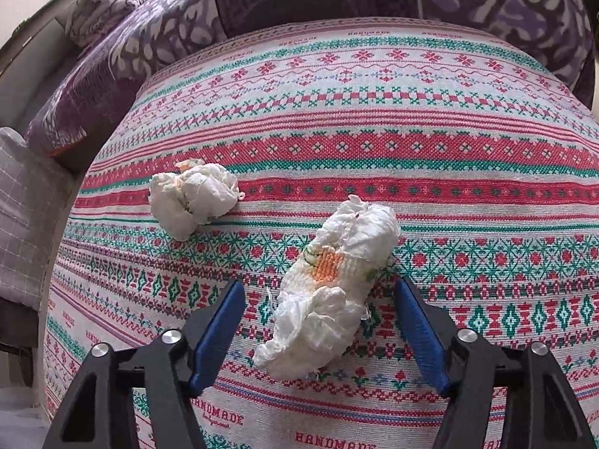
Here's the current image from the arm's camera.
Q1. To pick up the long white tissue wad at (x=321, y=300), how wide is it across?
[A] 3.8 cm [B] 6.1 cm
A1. [A]

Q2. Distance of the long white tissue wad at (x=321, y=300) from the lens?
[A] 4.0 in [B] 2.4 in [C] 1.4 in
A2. [A]

